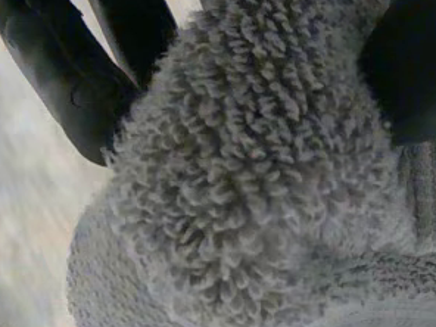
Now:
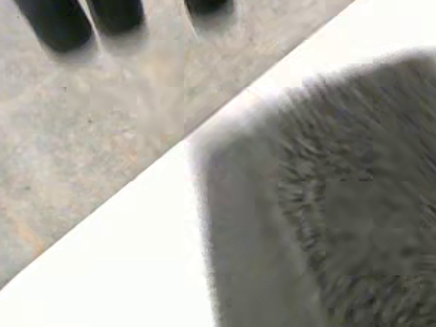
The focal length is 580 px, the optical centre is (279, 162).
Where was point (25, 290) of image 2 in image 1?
out of view
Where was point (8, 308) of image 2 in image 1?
out of view
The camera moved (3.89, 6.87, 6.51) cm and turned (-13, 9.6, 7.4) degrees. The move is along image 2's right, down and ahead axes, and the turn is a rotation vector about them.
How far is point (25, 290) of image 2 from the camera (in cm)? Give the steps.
Match in image 1: out of view, so can't triangulate
Estimated depth ≈ 48.6 cm
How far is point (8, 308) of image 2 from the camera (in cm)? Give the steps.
Match in image 1: out of view, so can't triangulate
Estimated depth ≈ 47.9 cm
